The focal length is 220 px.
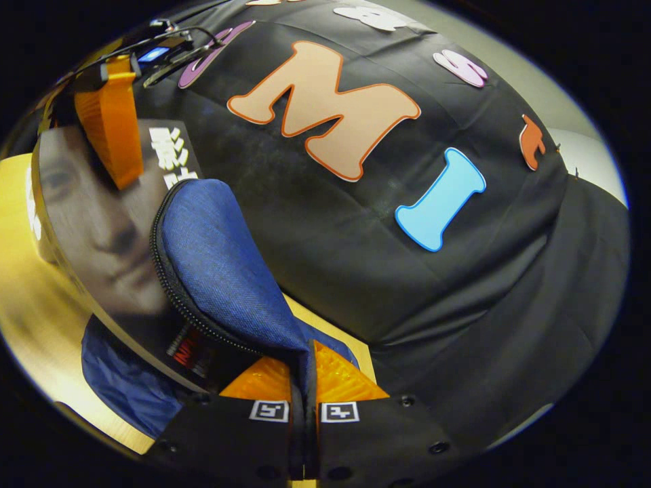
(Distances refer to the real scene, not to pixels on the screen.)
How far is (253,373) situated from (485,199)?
65.0cm

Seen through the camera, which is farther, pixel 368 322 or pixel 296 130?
pixel 368 322

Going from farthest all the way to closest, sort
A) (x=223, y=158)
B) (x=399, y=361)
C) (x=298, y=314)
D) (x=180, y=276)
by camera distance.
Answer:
(x=399, y=361) > (x=298, y=314) > (x=223, y=158) > (x=180, y=276)

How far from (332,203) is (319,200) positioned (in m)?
0.031

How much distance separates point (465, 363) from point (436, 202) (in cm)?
61.2

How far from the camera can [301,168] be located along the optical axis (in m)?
0.448

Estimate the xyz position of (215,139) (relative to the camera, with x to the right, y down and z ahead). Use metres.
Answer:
(-0.261, -0.296, 0.424)

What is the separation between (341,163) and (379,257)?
26.5 centimetres

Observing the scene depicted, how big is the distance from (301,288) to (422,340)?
0.457 metres

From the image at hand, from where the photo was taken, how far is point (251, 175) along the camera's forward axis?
0.460 meters

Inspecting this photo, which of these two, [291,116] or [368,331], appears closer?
[291,116]

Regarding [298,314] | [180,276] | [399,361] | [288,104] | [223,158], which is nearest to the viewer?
[180,276]

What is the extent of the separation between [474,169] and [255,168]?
0.557 metres

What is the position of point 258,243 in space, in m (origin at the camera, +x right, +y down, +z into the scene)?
(-0.166, -0.001, 0.516)

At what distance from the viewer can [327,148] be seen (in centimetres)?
42.4

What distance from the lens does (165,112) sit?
370 mm

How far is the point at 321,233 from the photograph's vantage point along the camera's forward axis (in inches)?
19.65

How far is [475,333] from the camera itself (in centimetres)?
56.6

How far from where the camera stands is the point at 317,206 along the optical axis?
47.8cm

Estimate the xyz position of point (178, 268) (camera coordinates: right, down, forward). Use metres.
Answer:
(-0.074, 0.013, 0.090)

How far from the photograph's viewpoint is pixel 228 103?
14.61 inches

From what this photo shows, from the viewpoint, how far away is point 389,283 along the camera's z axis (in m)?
0.539
